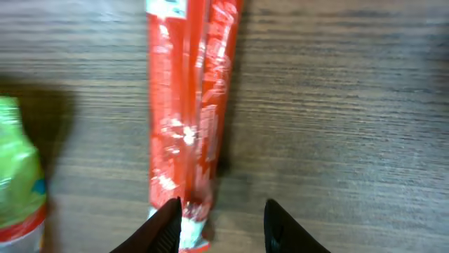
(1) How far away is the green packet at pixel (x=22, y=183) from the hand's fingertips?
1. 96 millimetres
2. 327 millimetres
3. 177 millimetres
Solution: 1. 96 millimetres
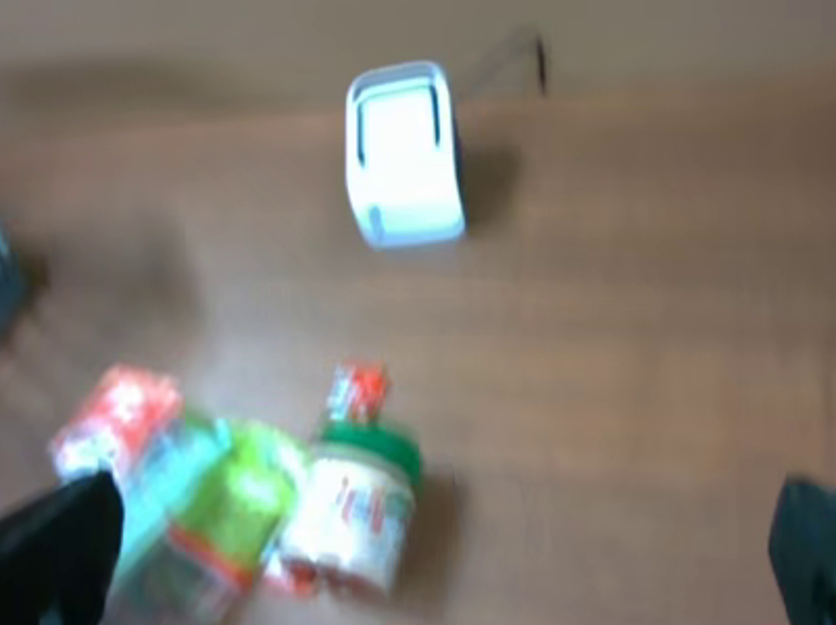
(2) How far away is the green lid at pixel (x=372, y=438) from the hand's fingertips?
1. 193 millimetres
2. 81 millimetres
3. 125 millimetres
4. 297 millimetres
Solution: 4. 297 millimetres
